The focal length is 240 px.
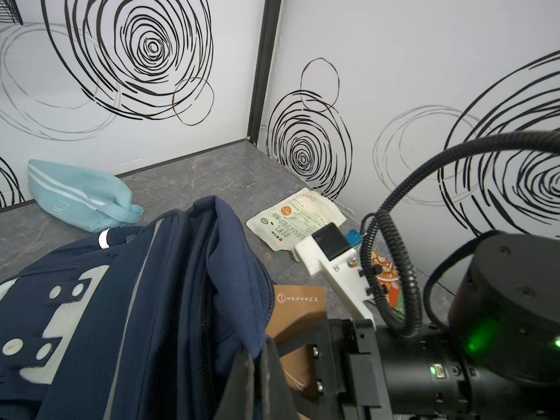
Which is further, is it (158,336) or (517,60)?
(517,60)

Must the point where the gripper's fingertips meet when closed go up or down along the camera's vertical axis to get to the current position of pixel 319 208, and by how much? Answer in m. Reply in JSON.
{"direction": "up", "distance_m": 0.054}

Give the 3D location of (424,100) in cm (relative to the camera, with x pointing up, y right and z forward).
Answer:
(19.8, 27.5, 48.7)

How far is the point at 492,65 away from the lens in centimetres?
41.4

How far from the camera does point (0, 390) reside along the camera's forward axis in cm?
16.1

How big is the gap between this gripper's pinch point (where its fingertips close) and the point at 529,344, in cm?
13.6

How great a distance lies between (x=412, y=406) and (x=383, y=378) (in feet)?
0.111

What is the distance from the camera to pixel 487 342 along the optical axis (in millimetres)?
142

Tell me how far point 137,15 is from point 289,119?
427 mm

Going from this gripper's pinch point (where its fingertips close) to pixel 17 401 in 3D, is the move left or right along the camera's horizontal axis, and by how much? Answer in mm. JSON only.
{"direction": "left", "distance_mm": 194}

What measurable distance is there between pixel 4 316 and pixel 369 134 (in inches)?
25.89

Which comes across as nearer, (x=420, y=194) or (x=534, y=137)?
(x=534, y=137)

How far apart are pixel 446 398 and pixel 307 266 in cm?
12.0

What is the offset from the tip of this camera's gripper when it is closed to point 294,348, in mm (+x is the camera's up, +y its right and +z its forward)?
(-39, 20, 73)

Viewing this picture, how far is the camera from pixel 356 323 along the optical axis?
168 millimetres

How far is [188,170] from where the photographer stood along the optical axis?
1.966ft

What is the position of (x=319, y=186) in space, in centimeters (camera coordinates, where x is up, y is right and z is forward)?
(6.5, 11.3, 72.6)

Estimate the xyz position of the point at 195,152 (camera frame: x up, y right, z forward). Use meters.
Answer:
(0.165, -0.260, 0.696)

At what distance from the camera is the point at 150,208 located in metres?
0.478

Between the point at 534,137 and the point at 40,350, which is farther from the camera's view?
the point at 40,350

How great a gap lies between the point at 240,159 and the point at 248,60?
257 mm

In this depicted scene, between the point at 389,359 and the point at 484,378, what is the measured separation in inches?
2.11

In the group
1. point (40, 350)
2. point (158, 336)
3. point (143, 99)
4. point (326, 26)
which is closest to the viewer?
point (158, 336)

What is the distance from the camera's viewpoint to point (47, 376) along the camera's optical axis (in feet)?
0.538

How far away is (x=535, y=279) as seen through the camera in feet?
0.427

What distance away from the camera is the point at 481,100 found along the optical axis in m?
0.436

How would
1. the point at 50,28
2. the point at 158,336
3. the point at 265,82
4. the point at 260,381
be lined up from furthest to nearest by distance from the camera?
1. the point at 265,82
2. the point at 50,28
3. the point at 158,336
4. the point at 260,381
